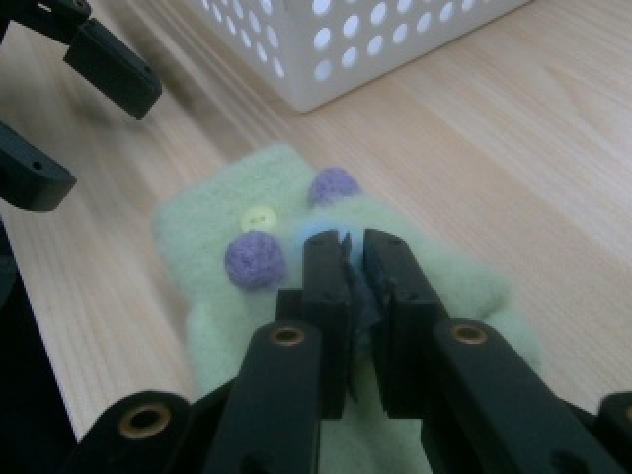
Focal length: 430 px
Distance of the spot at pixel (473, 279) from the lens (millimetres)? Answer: It's 139 millimetres away.
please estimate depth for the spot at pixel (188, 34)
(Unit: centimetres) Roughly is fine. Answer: I'd estimate 25 centimetres.
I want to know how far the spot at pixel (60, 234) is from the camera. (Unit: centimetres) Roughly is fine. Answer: 18 centimetres from the camera.
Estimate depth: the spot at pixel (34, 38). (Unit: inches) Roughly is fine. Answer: Estimated at 10 inches.
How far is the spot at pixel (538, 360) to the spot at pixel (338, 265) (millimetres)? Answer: roughly 83 millimetres
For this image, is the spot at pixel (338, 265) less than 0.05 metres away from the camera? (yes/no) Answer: No.
